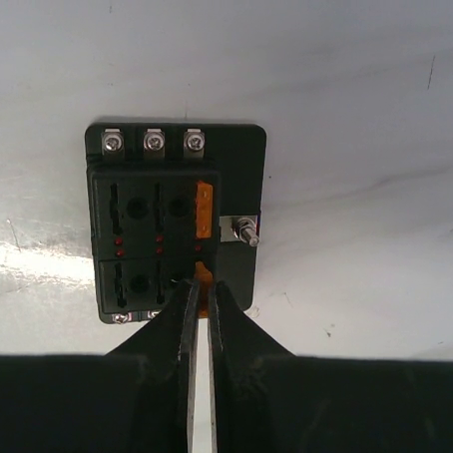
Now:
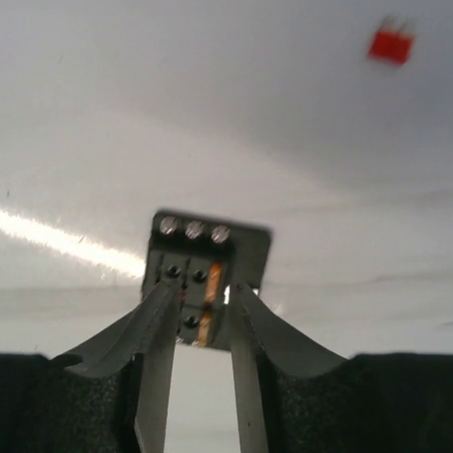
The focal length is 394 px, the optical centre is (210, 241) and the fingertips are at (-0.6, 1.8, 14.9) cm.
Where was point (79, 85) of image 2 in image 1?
out of view
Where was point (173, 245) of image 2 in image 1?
[127, 170]
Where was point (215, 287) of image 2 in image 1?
[202, 223]
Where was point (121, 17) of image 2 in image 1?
out of view
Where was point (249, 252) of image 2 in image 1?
[239, 163]
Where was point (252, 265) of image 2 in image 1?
[246, 182]
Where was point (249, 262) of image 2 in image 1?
[242, 178]
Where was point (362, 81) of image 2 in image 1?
out of view
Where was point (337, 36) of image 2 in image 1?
out of view
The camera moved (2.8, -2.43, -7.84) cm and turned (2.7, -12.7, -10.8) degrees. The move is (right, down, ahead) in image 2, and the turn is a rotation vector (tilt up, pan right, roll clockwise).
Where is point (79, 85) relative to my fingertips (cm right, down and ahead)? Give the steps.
In image 1: out of view, so can't triangulate
Estimated depth ≈ 20.9 cm
Right of the camera = (x − centre x) × depth / focal length = (79 − 210) × 20.9 / 394 = -6.9 cm
Down from the camera = (y − centre y) × depth / focal length = (85 − 241) × 20.9 / 394 = -8.3 cm
From the fingertips = (right, down, depth) − fingertips = (-6.9, -8.3, 20.9) − (-0.6, 1.8, 14.9) = (-6.3, -10.1, 6.0) cm
Between the fingers? no
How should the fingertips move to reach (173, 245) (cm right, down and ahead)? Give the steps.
In image 1: (127, 170)
Lens distortion: small
Without the rotation = (127, 170) rotated by (-2.7, 12.7, 10.8) degrees = (228, 184)
Shift in y = 184 − 245 = -61 px
Pixels from centre = 184 − 241 = -57 px
Depth = (focal length × move down − pixels from centre × move ahead) / shift = (394 × (-2.43) − (-57) × (-7.84)) / (-61) = (-957.42 − 446.88) / (-61) = -1404.3 / (-61) = 23.0 cm
Right of the camera = (x − centre x) × depth / focal length = (173 − 210) × 23.0 / 394 = -2.2 cm
Down from the camera = (y − centre y) × depth / focal length = (245 − 241) × 23.0 / 394 = 0.2 cm
From the fingertips = (right, down, depth) − fingertips = (-2.2, 0.2, 23.0) − (-0.6, 1.8, 14.9) = (-1.6, -1.6, 8.1) cm
Between the fingers? no
